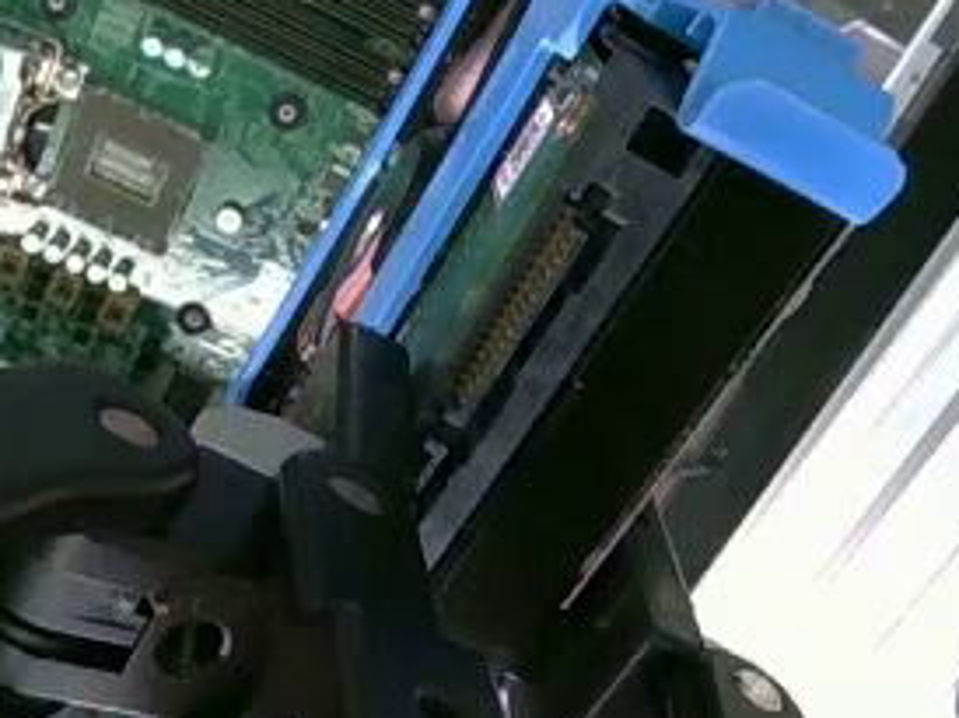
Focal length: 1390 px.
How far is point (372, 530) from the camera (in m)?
0.11
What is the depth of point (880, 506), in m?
0.51
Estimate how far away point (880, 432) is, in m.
0.49
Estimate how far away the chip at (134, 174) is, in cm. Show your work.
Physical span ≈ 4.2 cm
Edges: (63, 144), (188, 197)
Apparent span = sqrt((188 - 63)^2 + (197 - 144)^2) = 136 px
Depth = focal length * physical span / apparent span = 1390 * 4.2 / 136 = 42.9 cm
